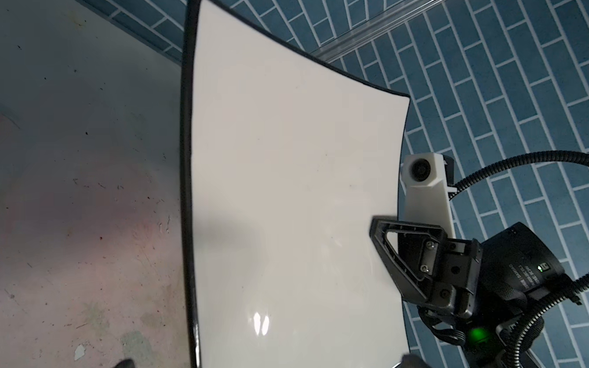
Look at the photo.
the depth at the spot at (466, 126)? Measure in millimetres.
715
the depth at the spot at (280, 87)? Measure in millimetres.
130
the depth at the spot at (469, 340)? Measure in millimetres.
289
